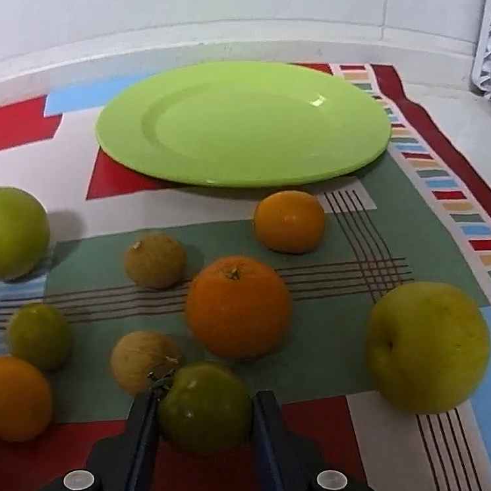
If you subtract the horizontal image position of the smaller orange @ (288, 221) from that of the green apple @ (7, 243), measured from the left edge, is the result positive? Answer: No.
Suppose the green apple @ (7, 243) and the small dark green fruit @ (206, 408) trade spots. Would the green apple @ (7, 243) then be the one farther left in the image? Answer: No.
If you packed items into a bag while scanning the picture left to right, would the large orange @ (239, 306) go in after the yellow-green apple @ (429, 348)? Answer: No.
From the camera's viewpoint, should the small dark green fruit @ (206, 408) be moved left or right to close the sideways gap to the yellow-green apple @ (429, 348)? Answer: Right.
